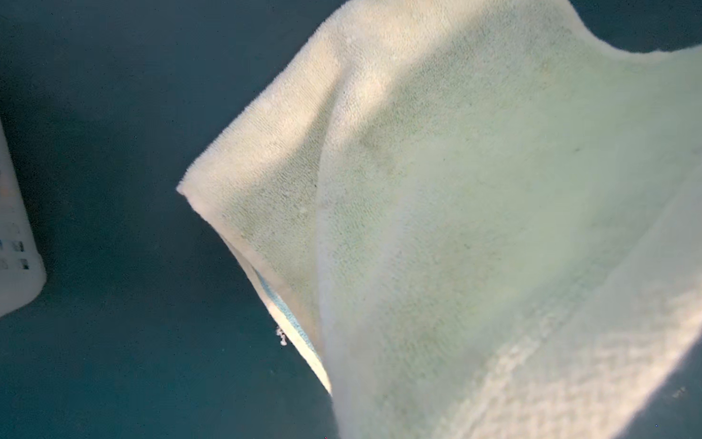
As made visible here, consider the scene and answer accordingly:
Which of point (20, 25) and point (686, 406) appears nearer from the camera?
point (686, 406)

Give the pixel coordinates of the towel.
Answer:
(484,219)

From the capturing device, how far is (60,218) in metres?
0.220

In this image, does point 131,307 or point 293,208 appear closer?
point 293,208

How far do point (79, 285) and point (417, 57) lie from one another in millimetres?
253

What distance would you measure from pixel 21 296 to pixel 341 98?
214 millimetres

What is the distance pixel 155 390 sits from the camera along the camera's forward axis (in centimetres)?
21.2

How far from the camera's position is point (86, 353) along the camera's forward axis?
21.7 cm

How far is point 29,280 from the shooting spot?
7.80 inches

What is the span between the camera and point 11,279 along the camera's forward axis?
0.612ft

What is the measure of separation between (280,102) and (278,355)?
0.485 feet

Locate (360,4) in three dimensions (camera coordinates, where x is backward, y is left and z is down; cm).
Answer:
(-19.5, -0.7, -12.0)

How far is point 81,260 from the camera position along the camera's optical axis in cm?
21.8

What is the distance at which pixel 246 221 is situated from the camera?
18.8cm

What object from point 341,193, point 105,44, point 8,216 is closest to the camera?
point 341,193

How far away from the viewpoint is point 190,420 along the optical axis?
0.686 feet

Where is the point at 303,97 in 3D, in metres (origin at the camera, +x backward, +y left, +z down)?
(-0.193, 0.028, -0.067)

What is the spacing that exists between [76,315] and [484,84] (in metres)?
0.290
